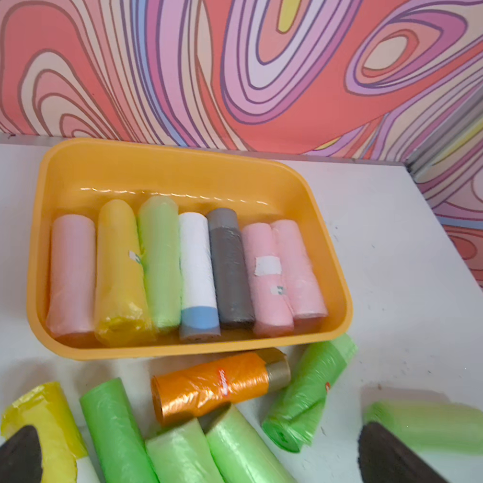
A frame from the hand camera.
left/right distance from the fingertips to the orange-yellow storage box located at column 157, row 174 Left: 5.1 centimeters.
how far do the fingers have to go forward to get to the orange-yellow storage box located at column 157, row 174 37.4 centimeters.
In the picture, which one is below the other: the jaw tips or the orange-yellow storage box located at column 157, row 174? The jaw tips.
